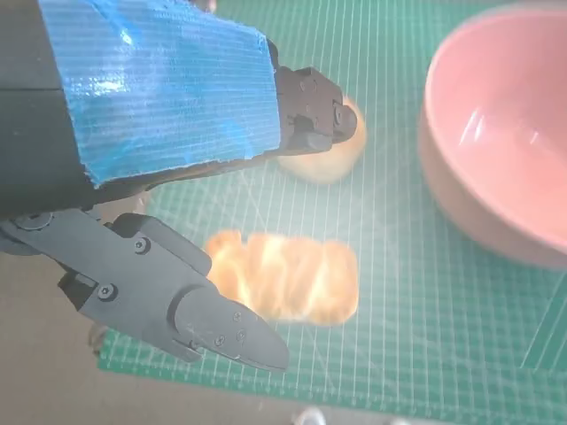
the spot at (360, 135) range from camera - 27.7 centimeters
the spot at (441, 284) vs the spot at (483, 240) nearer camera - The spot at (483, 240)
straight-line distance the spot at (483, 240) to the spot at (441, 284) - 5.3 centimeters
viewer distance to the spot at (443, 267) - 26.6 centimeters
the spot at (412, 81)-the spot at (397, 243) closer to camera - The spot at (397, 243)
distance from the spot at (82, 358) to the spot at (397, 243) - 25.1 centimeters
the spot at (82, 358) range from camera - 25.0 centimeters
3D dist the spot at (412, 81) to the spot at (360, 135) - 12.3 centimeters
